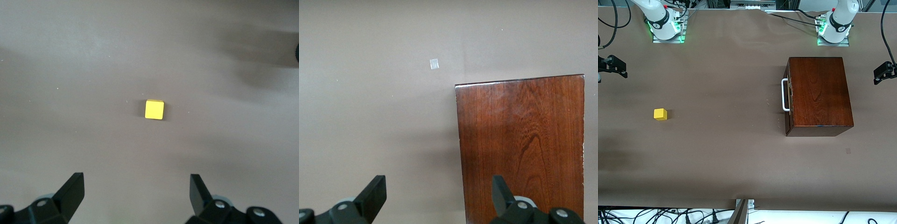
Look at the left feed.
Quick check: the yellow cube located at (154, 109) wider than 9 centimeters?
No

